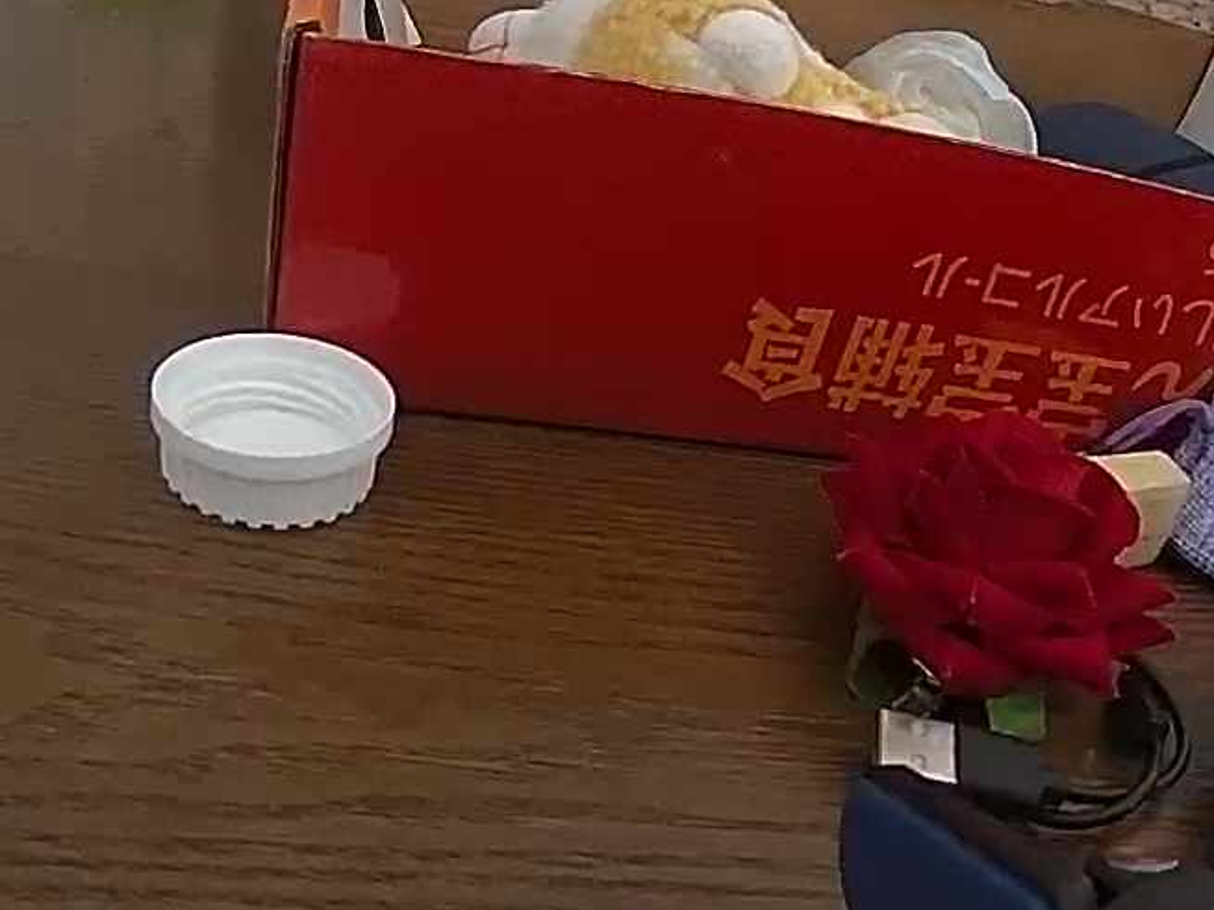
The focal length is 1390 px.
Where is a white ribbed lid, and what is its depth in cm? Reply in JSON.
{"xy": [275, 427], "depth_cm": 23.1}
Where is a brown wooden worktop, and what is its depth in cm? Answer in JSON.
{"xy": [234, 788], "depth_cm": 18.3}
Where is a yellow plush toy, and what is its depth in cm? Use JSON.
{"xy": [692, 43], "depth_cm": 29.5}
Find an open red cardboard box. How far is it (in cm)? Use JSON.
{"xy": [712, 275], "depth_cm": 25.0}
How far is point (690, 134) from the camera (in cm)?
23.4
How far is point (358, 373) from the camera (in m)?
0.246
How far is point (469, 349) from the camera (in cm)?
26.1
